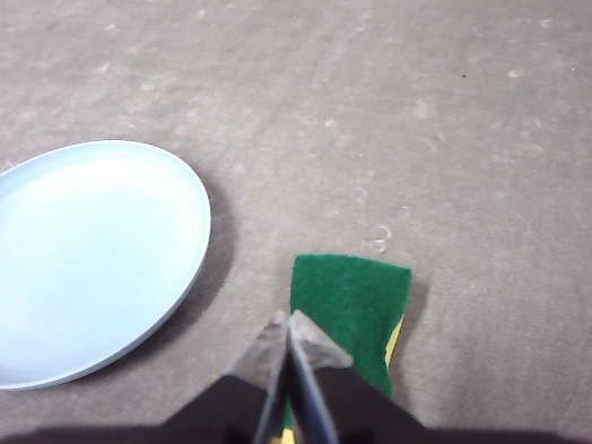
**How far is the plate located at column 60, row 260 from me, looking through this camera?**
About 0.349 m.

**Which is nearer in depth, the cloth located at column 355, row 301 or the spot at column 520, row 158?**
The cloth located at column 355, row 301.

**Please tell me the depth of the spot at column 313, row 79 as seen from the camera.**
About 0.457 m.

